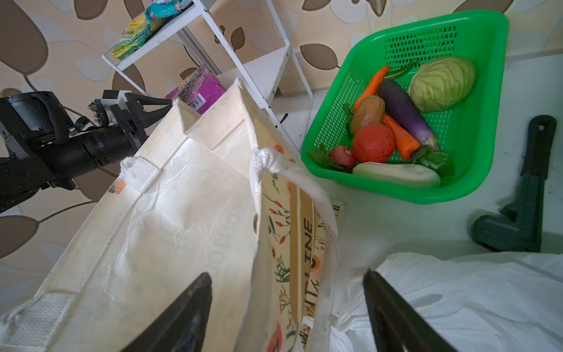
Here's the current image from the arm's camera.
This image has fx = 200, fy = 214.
With respect to the tote, does the brown potato appear down or up in the frame?
A: up
B: down
-> A: up
From the red tomato seen at (374, 138) to the tote seen at (214, 203): what is the 3D move in camera-relative left/right, up/down and forward/back?
A: 11 inches left, 4 inches down, 2 inches back
B: 11 inches right, 4 inches up, 2 inches back
C: 11 inches right, 4 inches down, 2 inches back
D: 11 inches left, 4 inches up, 2 inches back
-> A: 11 inches left, 4 inches down, 2 inches back
In which horizontal direction must the brown potato be translated to be centred in the frame?
A: right
B: left
-> B: left
